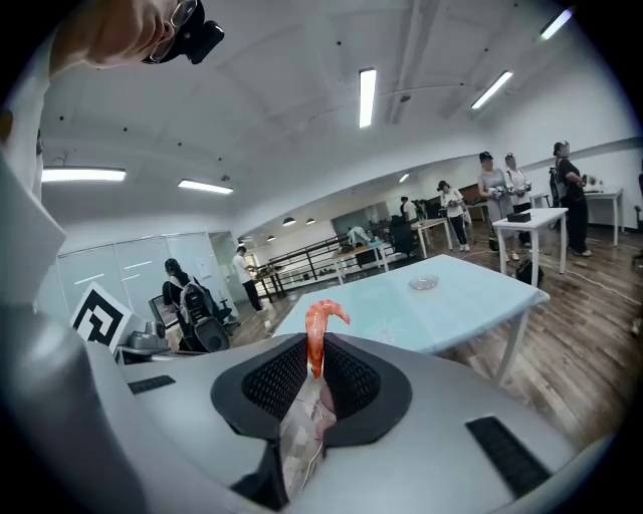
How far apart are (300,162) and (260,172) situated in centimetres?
115.3

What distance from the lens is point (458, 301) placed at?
0.47 m

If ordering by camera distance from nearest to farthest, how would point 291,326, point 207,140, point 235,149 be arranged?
1. point 291,326
2. point 207,140
3. point 235,149

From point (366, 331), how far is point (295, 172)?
12.998 ft

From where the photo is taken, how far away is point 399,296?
714 mm

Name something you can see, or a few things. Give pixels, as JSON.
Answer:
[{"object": "shrimp", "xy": [319, 332]}]

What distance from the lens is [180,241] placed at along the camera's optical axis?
260.5 cm

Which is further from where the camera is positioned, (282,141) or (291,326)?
(282,141)

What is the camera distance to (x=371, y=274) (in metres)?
3.21

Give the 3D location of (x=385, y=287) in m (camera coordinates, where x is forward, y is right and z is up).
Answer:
(0.876, 0.394, -0.178)

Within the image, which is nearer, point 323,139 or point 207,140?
point 207,140

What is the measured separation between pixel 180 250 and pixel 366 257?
443.5cm

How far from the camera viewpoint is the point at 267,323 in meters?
2.63

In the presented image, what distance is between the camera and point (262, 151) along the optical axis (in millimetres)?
3025

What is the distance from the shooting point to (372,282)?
3.353 ft

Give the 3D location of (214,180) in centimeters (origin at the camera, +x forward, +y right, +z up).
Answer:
(317.2, -270.2, 200.0)

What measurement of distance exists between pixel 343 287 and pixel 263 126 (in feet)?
10.96

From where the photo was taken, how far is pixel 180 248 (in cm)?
257.8
